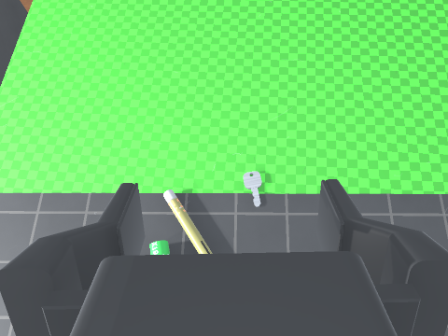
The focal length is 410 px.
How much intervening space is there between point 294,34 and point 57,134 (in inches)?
12.50

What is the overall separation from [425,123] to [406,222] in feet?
0.403

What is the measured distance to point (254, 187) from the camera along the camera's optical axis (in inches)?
17.00

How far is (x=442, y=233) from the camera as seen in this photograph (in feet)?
1.316

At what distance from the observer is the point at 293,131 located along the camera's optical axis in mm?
462

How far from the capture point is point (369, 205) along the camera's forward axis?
1.371 ft

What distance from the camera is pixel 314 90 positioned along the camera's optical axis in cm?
48.3

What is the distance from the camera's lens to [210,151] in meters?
0.458

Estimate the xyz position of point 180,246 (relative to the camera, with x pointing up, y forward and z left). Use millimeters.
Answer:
(-80, 414, 44)

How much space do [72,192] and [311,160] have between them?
0.265 m

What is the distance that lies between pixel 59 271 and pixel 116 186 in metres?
0.355

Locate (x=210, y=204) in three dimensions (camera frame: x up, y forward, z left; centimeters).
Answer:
(-3.9, 43.0, 1.4)

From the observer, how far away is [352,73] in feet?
1.605

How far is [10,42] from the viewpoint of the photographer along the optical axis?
958 mm
